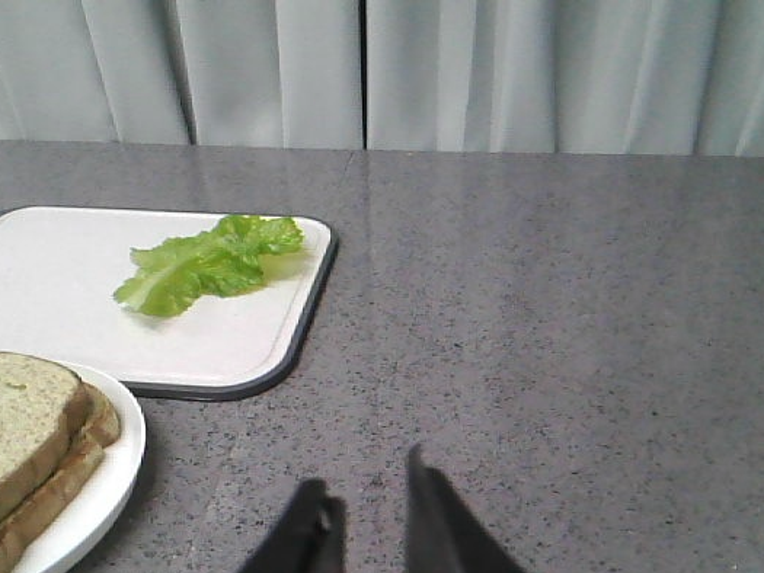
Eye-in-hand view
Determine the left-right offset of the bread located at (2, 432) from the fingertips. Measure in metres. Left by 0.181 m.
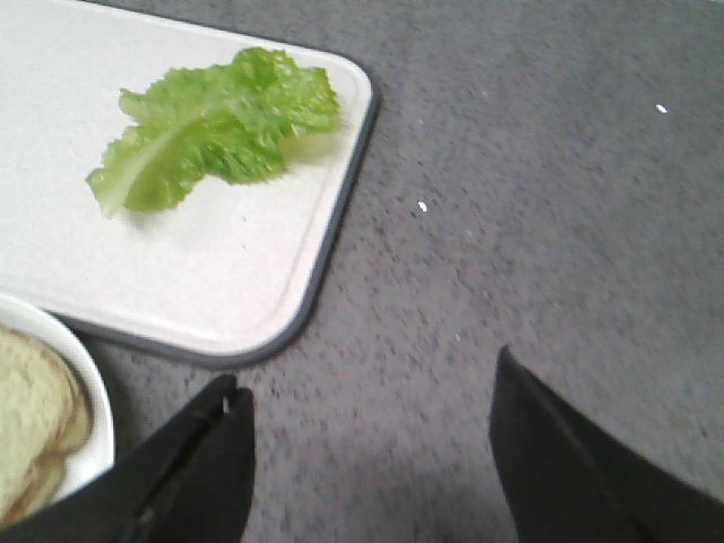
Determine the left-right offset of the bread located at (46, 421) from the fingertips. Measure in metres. Left by 0.130 m.
